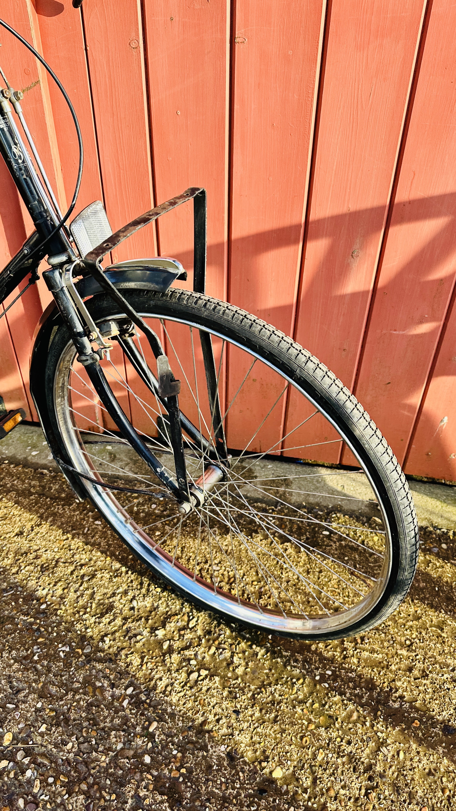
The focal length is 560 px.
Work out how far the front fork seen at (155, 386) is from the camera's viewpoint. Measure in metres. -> 0.72 metres.
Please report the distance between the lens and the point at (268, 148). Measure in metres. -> 0.85 metres or so.
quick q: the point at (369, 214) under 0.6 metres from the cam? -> nope
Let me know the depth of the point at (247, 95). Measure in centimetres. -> Its depth is about 82 centimetres.
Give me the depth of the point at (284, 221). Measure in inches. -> It's 35 inches away.
